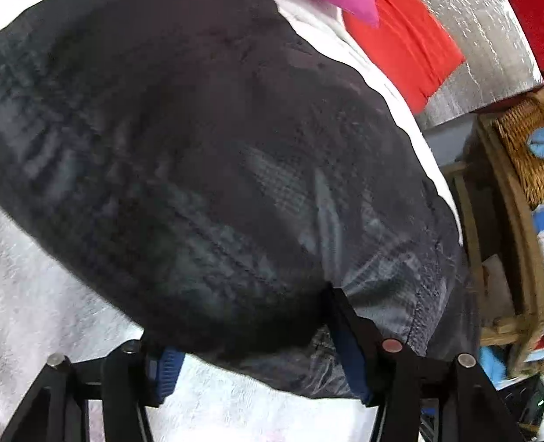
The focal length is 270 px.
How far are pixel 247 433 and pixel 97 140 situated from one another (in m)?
0.163

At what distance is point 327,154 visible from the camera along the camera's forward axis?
5.19 inches

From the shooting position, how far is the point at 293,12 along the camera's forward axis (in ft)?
1.087

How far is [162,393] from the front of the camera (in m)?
0.062

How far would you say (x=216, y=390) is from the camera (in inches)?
4.65

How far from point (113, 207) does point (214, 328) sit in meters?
0.052

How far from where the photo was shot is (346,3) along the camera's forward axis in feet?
0.973

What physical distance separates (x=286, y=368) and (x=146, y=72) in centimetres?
13.0

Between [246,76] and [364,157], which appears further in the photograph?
[364,157]

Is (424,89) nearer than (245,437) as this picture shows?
No

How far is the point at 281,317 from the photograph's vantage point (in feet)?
0.326

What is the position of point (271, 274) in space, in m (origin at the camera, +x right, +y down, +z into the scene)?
(0.000, 0.020, 0.096)

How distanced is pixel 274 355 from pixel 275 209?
0.059 meters

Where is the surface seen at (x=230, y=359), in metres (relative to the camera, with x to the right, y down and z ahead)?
(-0.015, 0.051, 0.090)

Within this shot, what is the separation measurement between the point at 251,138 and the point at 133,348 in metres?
0.089

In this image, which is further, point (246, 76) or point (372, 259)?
point (372, 259)

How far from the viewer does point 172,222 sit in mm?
79

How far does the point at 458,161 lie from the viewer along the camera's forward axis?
3.225 ft

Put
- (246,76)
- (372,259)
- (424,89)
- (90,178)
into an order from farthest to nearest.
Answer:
(424,89) → (372,259) → (246,76) → (90,178)

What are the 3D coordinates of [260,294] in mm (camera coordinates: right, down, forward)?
(-4, 26, 94)

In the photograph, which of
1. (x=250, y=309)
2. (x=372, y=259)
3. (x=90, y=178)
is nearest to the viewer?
(x=90, y=178)

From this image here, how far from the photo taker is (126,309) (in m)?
0.074

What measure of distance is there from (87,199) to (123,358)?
4.7cm
